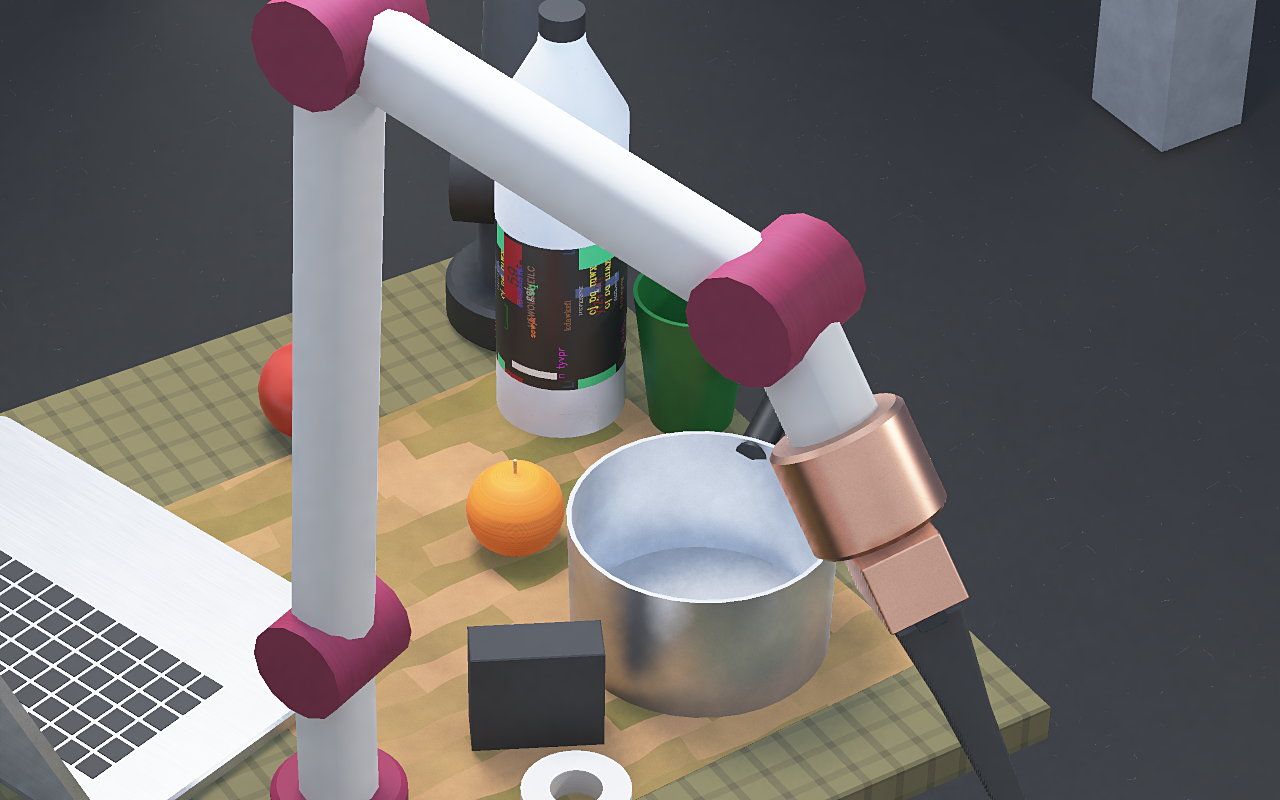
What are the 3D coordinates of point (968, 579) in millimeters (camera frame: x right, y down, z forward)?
(319, 175, 3913)

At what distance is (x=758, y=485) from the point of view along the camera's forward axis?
2.58 metres

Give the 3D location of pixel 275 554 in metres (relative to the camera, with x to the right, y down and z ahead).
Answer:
(-0.236, 0.100, 2.611)

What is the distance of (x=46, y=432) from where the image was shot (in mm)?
2710

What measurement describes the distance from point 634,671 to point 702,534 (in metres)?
0.16

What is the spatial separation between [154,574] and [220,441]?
15.8 centimetres

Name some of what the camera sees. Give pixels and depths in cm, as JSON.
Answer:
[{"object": "pot", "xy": [698, 548], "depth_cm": 261.5}]

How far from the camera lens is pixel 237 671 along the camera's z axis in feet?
8.21

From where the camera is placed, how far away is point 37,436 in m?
2.69

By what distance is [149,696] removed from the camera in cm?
248.1

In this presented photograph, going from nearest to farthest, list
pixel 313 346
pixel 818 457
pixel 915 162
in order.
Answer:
pixel 818 457 < pixel 313 346 < pixel 915 162

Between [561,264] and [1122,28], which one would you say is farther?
[1122,28]

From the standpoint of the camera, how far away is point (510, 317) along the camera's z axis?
267.1 centimetres

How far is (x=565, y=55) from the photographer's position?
8.406ft

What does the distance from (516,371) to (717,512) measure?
187mm

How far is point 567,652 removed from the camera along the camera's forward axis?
242.6 centimetres

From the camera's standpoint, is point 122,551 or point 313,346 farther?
point 122,551

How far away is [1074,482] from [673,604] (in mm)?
1655
